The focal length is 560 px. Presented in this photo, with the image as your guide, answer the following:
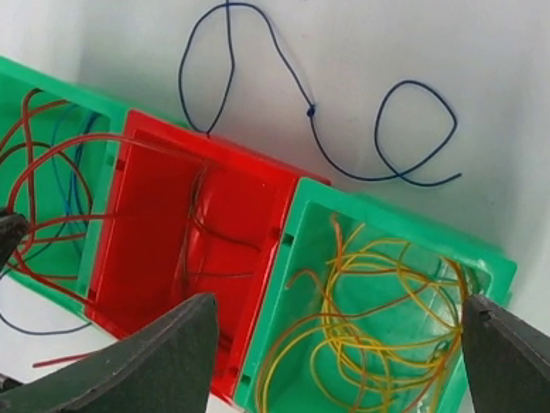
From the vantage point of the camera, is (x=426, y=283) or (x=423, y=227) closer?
(x=423, y=227)

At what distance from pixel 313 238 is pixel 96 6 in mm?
276

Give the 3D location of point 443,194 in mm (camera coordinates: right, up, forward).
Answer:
(106, 8, 342)

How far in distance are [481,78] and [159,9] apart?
0.24 metres

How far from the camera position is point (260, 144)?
40.1 centimetres

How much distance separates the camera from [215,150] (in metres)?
0.33

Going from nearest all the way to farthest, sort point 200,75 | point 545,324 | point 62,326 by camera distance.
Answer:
point 545,324, point 200,75, point 62,326

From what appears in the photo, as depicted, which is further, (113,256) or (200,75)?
(200,75)

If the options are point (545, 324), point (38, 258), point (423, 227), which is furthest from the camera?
point (38, 258)

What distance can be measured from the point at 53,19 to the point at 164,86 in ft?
0.41

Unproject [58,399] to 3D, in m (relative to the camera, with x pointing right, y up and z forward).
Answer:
(-0.031, -0.027, 0.081)

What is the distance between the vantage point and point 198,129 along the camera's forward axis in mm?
425

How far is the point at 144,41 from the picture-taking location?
443mm

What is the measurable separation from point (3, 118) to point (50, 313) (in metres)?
0.19

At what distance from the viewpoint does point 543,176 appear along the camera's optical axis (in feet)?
1.02

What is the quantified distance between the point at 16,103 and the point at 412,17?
0.28 meters

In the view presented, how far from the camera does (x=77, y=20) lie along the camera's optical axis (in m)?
0.47

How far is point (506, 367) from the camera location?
0.10 meters

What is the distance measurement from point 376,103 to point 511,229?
0.12 m

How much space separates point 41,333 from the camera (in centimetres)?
52.1

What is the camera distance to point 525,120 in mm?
315

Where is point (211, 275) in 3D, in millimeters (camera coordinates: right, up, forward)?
(-47, -52, 423)

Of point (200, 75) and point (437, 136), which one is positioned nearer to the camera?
point (437, 136)
